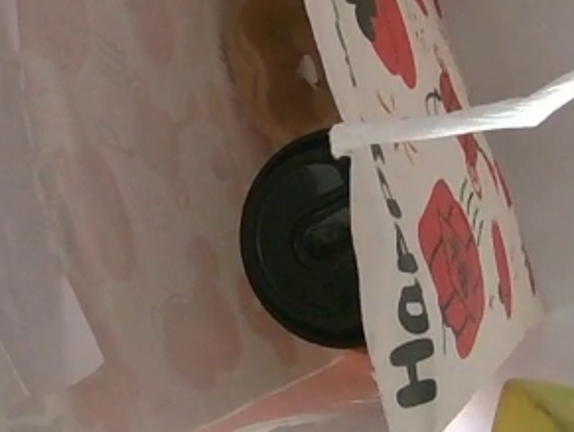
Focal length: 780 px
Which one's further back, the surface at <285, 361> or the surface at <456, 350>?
I think the surface at <285, 361>.
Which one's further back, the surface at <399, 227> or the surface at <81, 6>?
I think the surface at <81, 6>.
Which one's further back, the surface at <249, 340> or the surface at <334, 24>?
I think the surface at <249, 340>.
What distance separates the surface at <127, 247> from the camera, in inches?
Close to 11.9 inches.
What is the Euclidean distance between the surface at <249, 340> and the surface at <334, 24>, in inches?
Best guess: 8.6 inches.
